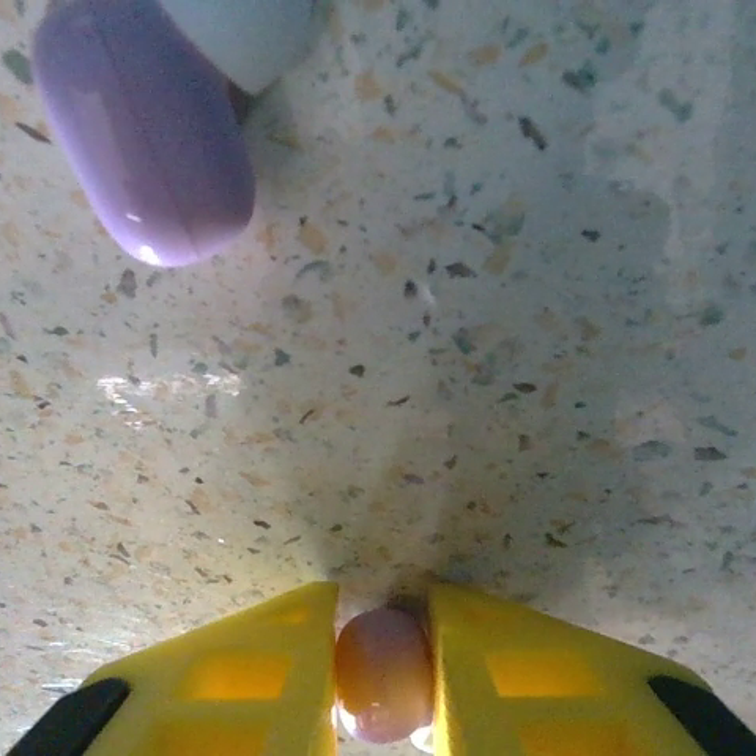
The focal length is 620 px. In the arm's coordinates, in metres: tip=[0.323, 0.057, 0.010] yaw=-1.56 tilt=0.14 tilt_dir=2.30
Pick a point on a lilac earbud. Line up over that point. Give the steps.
Lilac earbud: pixel (133, 74)
Going straight down, the gripper lands at: (384, 613)
Gap right in the image ≈ -0.017 m
Gap up in the image ≈ 0.074 m
Image right, in the arm's axes = (cos(yaw), sin(yaw)) = (cos(-1.56), sin(-1.56)) = (0.011, -1.000)
Image up, in the arm's axes = (-sin(yaw), cos(yaw)) = (1.000, 0.011)
Move = gap right × image right + gap up × image up = -0.017 × (0.011, -1.000) + 0.074 × (1.000, 0.011) = (0.074, 0.018) m
Target = tip + move = (0.323, 0.057) + (0.074, 0.018) = (0.397, 0.075) m
Length of the move = √(0.074² + 0.018²) = 0.076 m
Lined up to begin with (within 0.02 m)? 0.076 ≥ 0.02, so no
